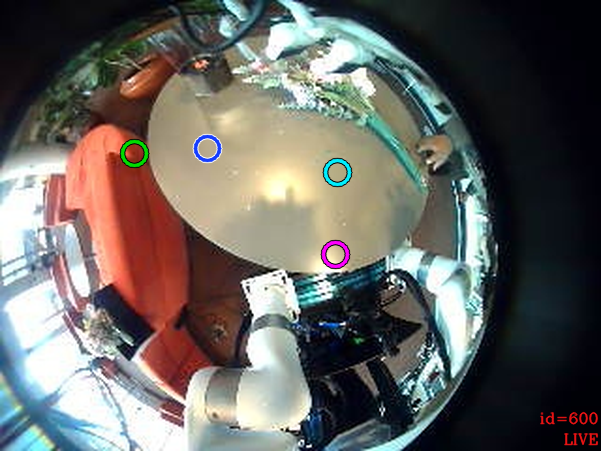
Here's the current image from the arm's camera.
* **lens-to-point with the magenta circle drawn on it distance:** 28.0 centimeters
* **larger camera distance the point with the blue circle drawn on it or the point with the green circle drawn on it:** The point with the green circle drawn on it
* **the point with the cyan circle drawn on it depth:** 24.2 centimeters
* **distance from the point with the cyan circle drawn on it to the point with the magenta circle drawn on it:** 18.2 centimeters
